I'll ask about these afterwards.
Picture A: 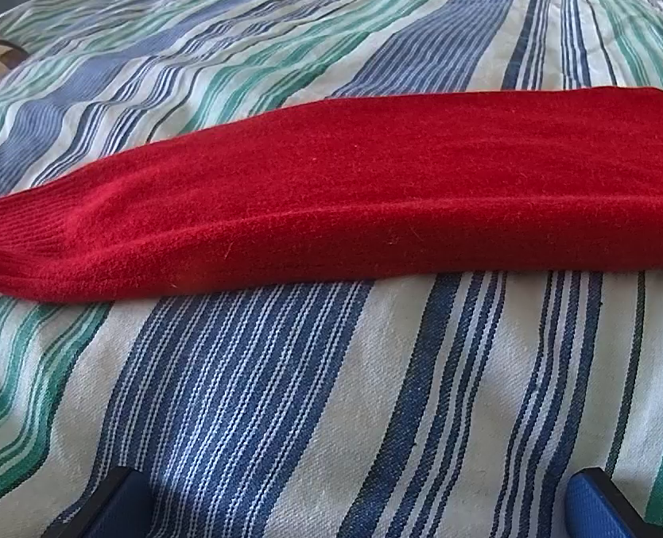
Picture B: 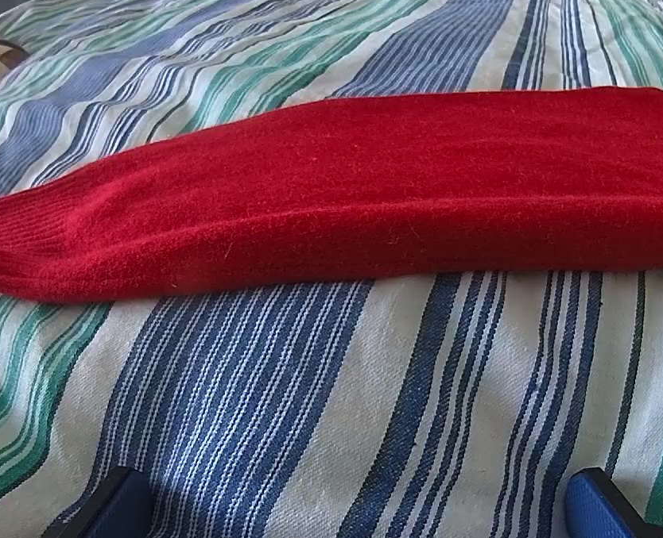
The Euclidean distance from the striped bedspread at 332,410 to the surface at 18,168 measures 0.23 m.
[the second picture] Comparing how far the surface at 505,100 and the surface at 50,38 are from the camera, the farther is the surface at 50,38.
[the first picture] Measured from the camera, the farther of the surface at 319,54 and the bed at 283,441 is the surface at 319,54.
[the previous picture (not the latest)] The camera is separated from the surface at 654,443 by 0.08 m.
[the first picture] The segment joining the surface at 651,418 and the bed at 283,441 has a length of 0.08 m.
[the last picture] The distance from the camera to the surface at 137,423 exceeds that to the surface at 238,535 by 0.02 m.
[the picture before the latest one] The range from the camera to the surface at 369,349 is 0.10 m.
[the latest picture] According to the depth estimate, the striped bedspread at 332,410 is 0.09 m from the camera.
